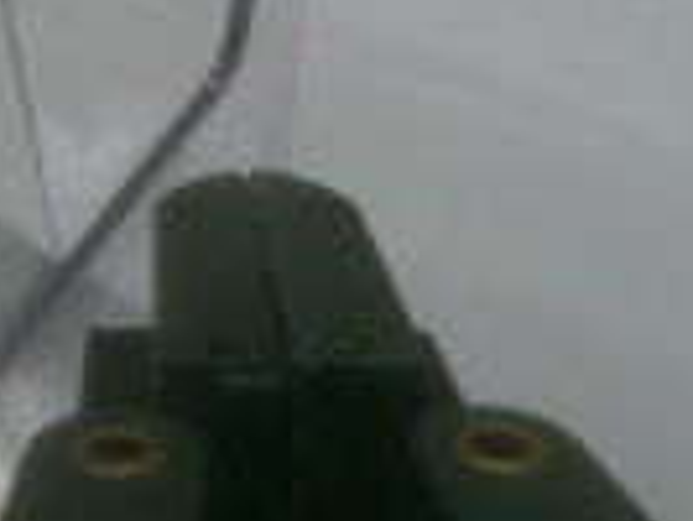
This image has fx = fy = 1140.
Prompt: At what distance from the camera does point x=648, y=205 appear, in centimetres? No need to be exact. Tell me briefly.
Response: Looks like 21 centimeters.

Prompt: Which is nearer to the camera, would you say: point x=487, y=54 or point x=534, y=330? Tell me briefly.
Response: Point x=534, y=330, it seems.

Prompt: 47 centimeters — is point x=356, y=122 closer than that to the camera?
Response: yes

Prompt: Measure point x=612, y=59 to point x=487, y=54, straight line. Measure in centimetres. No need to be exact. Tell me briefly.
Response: It's about 2 centimeters.

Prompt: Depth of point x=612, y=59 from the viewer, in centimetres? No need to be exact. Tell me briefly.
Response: Looks like 23 centimeters.

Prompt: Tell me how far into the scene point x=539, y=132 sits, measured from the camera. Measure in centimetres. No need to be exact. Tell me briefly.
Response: That's 21 centimeters.

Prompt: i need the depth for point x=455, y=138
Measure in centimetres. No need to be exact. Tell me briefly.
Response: 21 centimeters, roughly.

